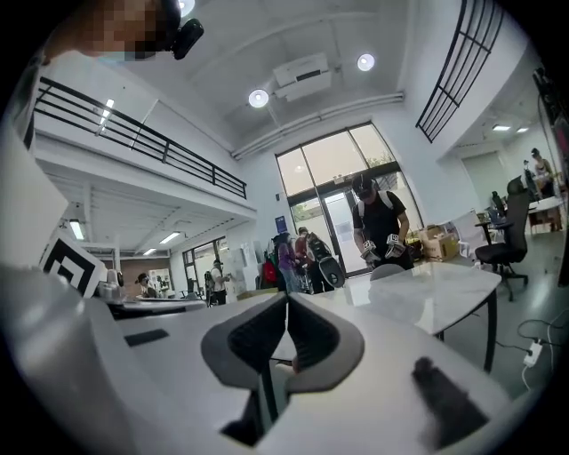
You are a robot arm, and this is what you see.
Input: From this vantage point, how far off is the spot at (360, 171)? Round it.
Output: 3.5 m
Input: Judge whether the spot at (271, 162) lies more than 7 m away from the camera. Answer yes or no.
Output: no
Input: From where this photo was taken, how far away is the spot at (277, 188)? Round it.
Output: 4.1 m
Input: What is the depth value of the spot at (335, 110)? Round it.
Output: 3.3 m
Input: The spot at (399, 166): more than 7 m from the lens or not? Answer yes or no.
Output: no
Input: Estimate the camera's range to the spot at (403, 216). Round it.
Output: 1.1 m
